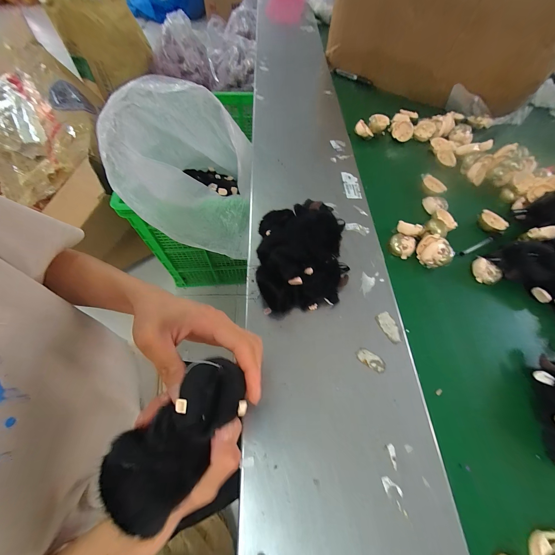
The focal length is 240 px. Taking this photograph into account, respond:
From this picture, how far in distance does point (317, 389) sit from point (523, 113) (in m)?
0.978

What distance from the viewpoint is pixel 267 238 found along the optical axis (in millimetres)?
363

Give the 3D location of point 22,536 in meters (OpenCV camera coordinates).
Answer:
(-0.242, 0.247, 0.225)

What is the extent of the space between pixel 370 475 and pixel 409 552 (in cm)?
6.8

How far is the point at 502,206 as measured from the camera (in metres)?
0.533

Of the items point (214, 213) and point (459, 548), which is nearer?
point (459, 548)

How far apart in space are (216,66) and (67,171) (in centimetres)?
86.5

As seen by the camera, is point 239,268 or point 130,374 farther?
point 239,268

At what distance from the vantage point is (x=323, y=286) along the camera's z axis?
0.362 metres

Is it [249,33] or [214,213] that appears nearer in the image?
[214,213]

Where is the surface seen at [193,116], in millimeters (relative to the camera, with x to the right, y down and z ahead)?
(-181, -346, 508)

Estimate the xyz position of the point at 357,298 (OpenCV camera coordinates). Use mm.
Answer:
(129, 33, 381)

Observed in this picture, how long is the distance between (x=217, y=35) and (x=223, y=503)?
171.5 centimetres

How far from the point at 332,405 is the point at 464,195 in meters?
0.585

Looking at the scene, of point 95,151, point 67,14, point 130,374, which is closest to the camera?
point 130,374

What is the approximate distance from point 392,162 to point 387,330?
0.502 metres

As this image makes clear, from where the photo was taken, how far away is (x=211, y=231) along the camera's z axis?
66.0cm

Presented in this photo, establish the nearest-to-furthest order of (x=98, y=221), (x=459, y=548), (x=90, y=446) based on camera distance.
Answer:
(x=459, y=548) → (x=90, y=446) → (x=98, y=221)

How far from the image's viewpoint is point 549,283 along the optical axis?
0.398 metres

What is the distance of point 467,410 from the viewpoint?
1.208 ft

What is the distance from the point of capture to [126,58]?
1.072 metres

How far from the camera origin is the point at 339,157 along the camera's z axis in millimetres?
549

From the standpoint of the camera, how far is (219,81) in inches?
48.60
